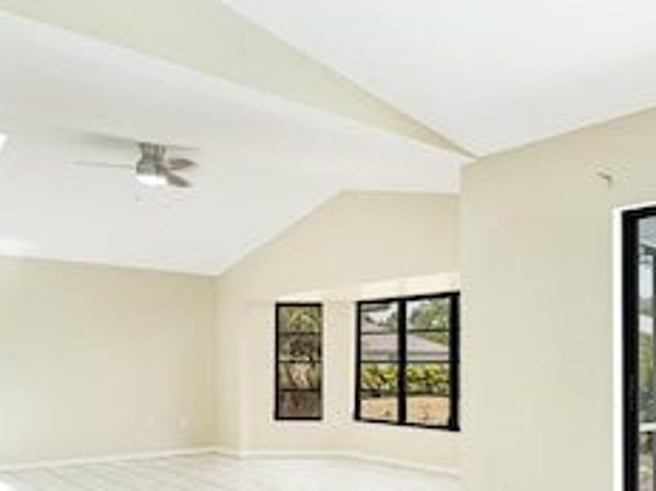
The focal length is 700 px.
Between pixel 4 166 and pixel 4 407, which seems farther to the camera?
pixel 4 407

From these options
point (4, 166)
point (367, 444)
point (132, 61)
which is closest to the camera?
point (132, 61)

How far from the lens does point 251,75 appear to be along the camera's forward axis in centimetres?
346

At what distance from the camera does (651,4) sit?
2609mm

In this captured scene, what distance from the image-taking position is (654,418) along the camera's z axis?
3485mm

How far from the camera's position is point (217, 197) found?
25.5 feet

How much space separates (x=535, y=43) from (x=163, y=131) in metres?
2.21

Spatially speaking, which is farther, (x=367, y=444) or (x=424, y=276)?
(x=367, y=444)

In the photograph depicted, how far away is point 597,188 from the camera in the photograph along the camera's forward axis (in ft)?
11.3

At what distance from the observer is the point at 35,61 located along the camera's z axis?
3411mm

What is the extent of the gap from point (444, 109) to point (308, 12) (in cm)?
87

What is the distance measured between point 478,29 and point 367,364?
661 centimetres

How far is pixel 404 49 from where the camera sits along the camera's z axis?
132 inches

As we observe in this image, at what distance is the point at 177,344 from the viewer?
1000 cm

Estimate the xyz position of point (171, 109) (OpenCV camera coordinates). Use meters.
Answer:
(-0.67, -0.62, 3.90)

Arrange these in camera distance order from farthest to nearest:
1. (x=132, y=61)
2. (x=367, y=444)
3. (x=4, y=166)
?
(x=367, y=444) → (x=4, y=166) → (x=132, y=61)

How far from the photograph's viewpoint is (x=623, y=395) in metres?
3.25

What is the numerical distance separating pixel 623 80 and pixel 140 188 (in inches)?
212

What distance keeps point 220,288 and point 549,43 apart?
25.8 ft

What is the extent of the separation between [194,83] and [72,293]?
259 inches

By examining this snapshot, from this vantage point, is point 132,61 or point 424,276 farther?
point 424,276

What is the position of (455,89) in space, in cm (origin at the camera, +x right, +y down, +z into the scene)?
(67, -75, 356)

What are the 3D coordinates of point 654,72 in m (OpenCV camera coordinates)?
(1.45, -0.77, 2.96)
